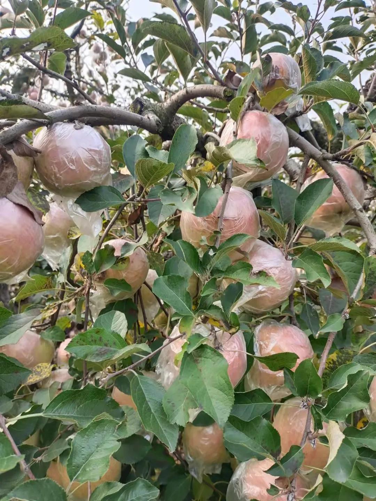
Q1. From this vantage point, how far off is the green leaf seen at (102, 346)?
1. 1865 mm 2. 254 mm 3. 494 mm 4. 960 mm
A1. 3.

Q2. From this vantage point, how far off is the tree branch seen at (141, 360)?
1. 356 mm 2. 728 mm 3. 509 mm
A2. 3.

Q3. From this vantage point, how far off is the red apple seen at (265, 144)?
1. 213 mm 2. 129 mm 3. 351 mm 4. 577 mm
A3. 4.

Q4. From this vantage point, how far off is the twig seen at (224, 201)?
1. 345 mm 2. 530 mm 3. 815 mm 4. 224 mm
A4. 2.

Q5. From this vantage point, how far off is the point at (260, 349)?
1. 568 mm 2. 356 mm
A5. 1.

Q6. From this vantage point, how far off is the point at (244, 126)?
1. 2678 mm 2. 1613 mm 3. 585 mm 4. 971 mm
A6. 3.

